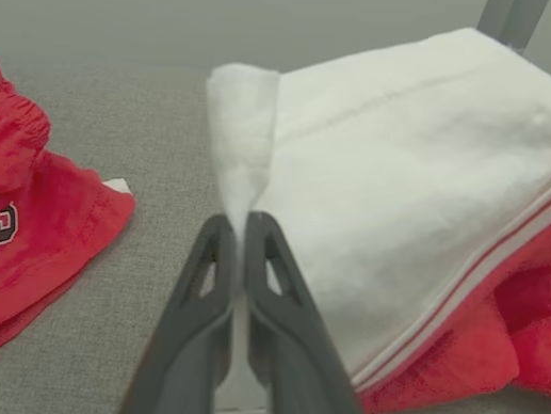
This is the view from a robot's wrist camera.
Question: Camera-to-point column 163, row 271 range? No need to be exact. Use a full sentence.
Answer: Looking through the camera, point column 163, row 271 is about 9 inches away.

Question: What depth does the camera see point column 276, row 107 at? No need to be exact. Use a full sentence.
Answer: The depth at point column 276, row 107 is 5 inches.

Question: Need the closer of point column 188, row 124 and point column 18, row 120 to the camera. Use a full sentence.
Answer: In the comparison between point column 188, row 124 and point column 18, row 120, the closer to the camera is point column 18, row 120.

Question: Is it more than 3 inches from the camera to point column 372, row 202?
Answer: Yes

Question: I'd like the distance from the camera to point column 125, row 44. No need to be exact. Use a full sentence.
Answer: The depth of point column 125, row 44 is 27 inches.

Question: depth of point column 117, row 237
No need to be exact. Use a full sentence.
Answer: The range from the camera to point column 117, row 237 is 10 inches.

